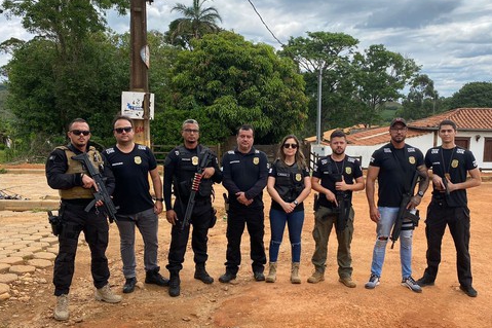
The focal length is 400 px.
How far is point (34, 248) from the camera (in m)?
5.50
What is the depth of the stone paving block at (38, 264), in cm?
499.6
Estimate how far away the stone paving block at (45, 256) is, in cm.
528.1
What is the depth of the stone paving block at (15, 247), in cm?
549.2
